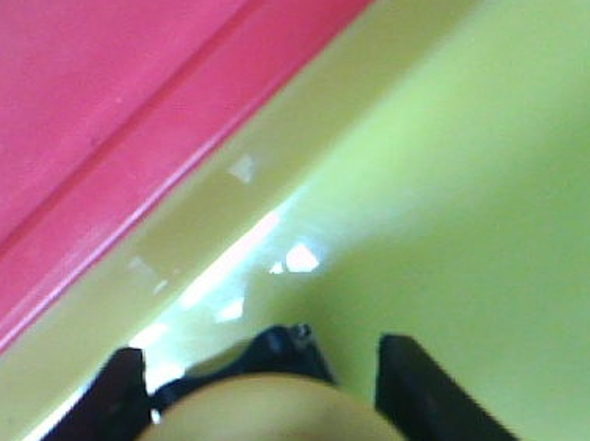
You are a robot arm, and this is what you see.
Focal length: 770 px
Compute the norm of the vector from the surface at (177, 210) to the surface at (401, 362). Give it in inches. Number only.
2.5
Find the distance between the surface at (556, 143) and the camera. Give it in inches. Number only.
6.4
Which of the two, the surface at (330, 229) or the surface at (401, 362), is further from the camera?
surface at (330, 229)
